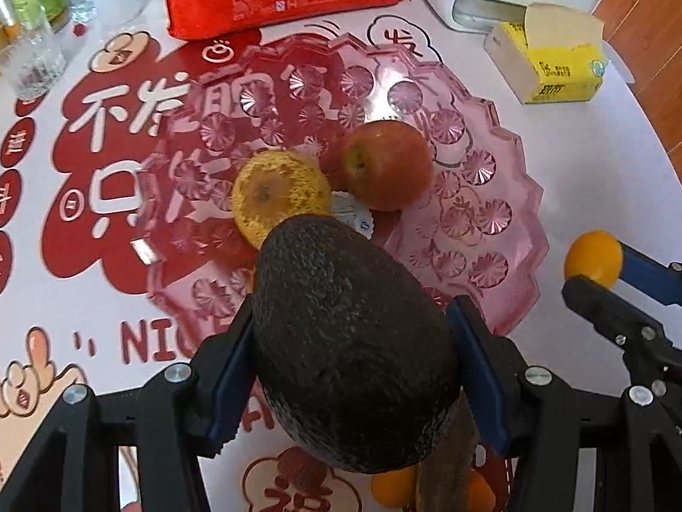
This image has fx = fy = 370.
the red apple located at 387,160 measured width	65 mm
closest between the yellow box located at 551,57 and the red apple located at 387,160	the red apple
the yellow fruit located at 280,185 camera range	226 mm
